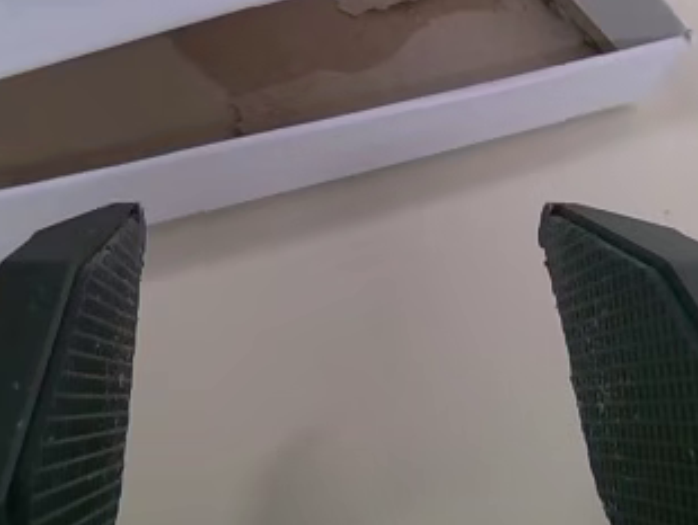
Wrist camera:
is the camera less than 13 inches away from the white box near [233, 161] yes
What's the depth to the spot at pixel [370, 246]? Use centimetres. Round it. 17 centimetres
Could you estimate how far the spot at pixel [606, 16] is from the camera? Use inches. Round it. 8 inches
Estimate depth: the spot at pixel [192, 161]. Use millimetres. 153 millimetres
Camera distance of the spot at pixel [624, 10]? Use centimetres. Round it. 21 centimetres
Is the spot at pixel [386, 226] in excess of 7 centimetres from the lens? yes
